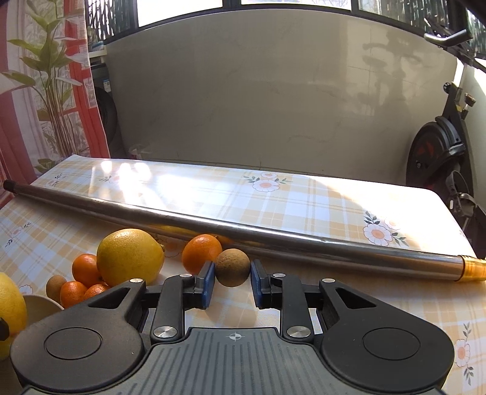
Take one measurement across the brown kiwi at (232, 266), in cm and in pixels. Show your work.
True span ≈ 2.3 cm
Opposite edges: (232, 248), (232, 286)
Apparent span = 286 − 248 = 38 px
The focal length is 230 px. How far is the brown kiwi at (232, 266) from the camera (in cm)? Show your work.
Distance = focal length × true span / apparent span = 230 × 2.3 / 38 = 13.9 cm
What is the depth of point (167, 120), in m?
1.45
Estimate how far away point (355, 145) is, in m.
1.17
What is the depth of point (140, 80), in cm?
131.7
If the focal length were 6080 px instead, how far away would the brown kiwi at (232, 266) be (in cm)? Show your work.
Distance = focal length × true span / apparent span = 6080 × 2.3 / 38 = 368.0 cm
